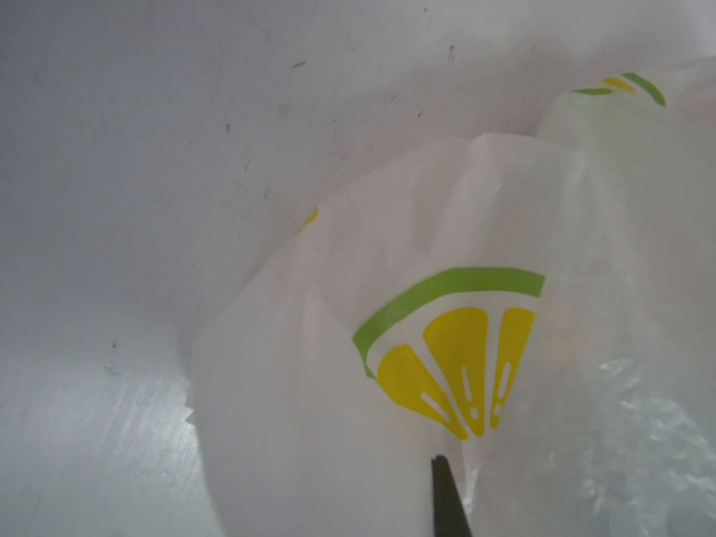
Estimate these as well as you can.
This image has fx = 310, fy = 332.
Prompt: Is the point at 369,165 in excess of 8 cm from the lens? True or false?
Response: True.

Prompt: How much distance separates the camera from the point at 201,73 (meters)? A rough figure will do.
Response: Maybe 0.12 m.

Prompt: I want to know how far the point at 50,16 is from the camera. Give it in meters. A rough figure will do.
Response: 0.11 m.

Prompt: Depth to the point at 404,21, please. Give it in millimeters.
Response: I'd say 139 mm.

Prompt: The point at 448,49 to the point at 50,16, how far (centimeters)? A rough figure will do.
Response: Close to 13 cm.

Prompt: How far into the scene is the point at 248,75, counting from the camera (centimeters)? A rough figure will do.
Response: It's 12 cm away.

